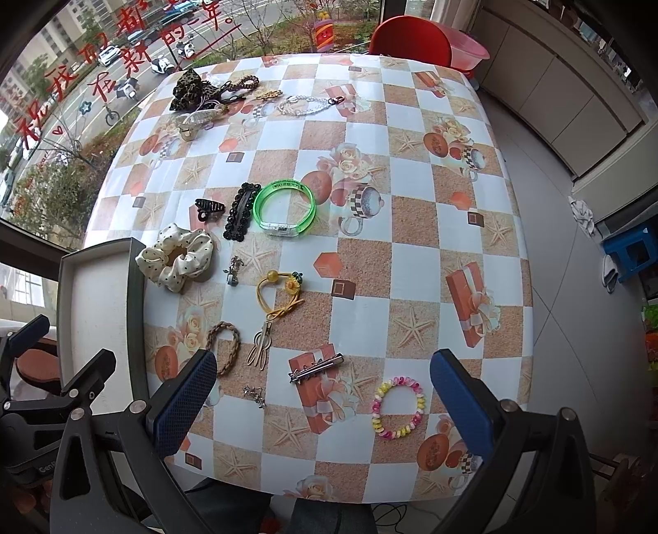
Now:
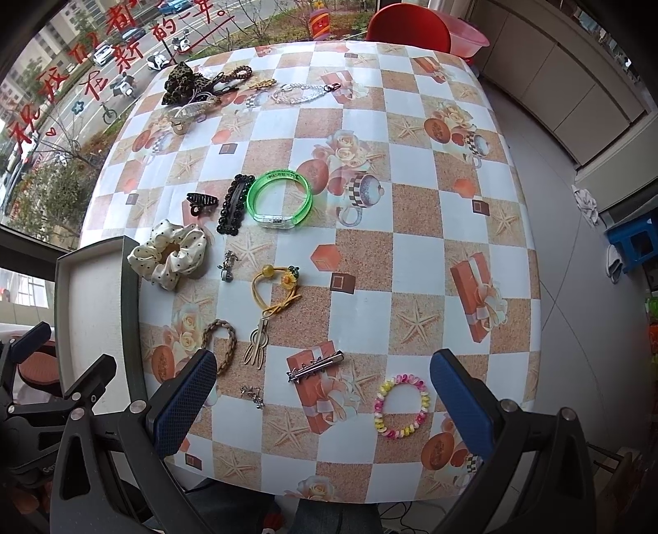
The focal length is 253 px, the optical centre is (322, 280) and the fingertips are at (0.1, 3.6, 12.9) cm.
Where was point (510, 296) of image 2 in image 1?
[503, 304]
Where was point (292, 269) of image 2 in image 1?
[296, 275]
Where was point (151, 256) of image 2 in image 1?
[158, 258]
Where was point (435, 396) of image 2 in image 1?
[432, 397]
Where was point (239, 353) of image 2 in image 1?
[243, 355]
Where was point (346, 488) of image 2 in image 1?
[344, 487]
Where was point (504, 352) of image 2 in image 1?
[497, 356]
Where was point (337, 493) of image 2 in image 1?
[335, 493]
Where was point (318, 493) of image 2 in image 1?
[316, 493]
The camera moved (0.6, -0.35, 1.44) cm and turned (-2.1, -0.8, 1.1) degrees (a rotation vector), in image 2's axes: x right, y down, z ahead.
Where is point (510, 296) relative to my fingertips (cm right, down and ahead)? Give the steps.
In image 1: (503, 304)
Lens distortion: too large to triangulate
Depth by eye ≈ 24.7 cm
Right of the camera ≈ 23.1 cm
Down from the camera ≈ 2.0 cm
Offset = (right, down, depth) − fingertips = (23.1, 2.0, 24.7) − (0.1, 3.6, 12.9) = (23.0, -1.6, 11.8) cm
Between the fingers? no
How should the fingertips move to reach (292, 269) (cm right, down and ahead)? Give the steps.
In image 1: (296, 275)
Lens distortion: small
Corrected for the turn = (296, 275) rotated by (2.1, 0.8, -1.1) degrees = (299, 266)
Shift in x = 299 − 292 = 7 px, too small to triangulate
Depth by eye ≈ 26.1 cm
Right of the camera = (x − centre x) × depth / focal length = (292 − 322) × 26.1 / 253 = -3.1 cm
Down from the camera = (y − centre y) × depth / focal length = (269 − 280) × 26.1 / 253 = -1.1 cm
Offset = (right, down, depth) − fingertips = (-3.1, -1.1, 26.1) − (0.1, 3.6, 12.9) = (-3.2, -4.7, 13.2) cm
Between the fingers? no
